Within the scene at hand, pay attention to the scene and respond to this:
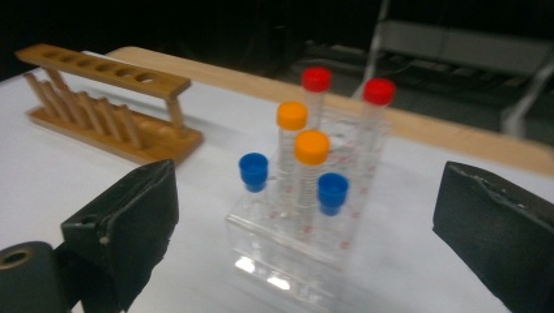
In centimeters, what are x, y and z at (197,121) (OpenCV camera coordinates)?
(-10.6, -4.8, 38.7)

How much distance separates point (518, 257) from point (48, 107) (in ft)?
1.50

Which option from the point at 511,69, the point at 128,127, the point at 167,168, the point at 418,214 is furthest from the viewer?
the point at 511,69

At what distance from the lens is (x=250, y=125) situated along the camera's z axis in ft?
1.25

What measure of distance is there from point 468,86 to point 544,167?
162.8 cm

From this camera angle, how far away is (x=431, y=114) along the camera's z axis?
147.1 centimetres

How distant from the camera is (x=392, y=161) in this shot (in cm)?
33.0

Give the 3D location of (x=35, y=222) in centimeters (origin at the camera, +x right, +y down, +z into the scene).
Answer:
(-22.6, 6.2, 26.5)

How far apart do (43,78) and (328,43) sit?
195.6 centimetres

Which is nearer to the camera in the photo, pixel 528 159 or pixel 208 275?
pixel 208 275

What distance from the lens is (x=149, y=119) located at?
1.194ft

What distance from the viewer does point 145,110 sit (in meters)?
0.41

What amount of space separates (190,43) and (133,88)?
143.9cm

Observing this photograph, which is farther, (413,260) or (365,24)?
(365,24)

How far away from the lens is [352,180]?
8.31 inches

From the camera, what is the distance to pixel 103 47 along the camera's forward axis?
1254 millimetres

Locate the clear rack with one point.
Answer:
[288, 260]

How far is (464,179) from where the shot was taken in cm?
7.7
